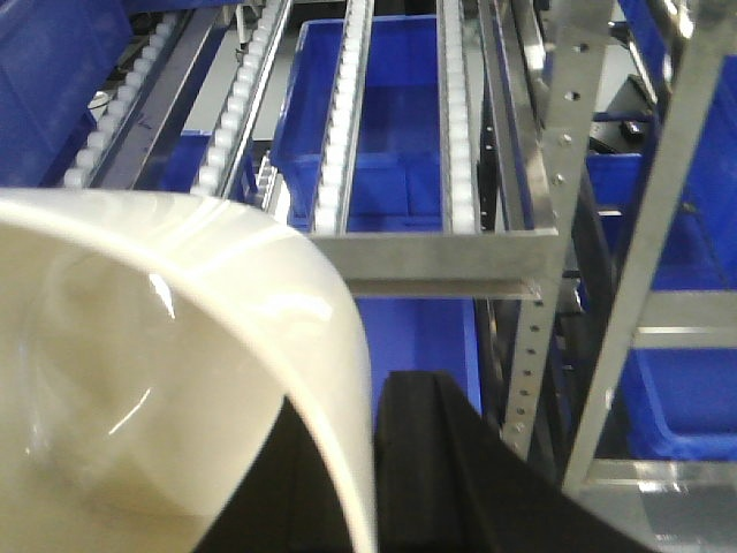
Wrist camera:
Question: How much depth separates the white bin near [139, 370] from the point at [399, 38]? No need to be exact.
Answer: 1194 mm

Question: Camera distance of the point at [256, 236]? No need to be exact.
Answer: 105 mm

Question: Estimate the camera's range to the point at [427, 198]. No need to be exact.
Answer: 1151 mm

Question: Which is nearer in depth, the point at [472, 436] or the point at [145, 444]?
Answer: the point at [472, 436]

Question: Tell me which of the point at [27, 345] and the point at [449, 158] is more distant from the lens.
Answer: the point at [449, 158]

